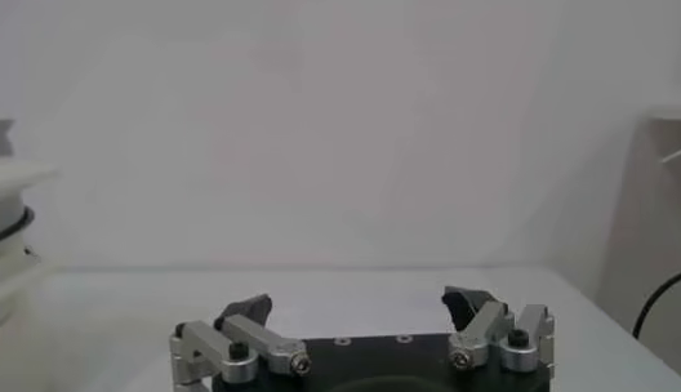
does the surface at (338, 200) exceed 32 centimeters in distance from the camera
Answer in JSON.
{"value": true}
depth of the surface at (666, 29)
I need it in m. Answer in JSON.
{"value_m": 0.518}
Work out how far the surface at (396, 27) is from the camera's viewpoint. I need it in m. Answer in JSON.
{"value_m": 0.526}
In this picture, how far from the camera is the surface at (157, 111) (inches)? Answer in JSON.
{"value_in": 22.0}
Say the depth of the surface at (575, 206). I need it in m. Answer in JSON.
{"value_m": 0.577}
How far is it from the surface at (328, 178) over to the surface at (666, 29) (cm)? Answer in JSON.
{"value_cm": 45.4}
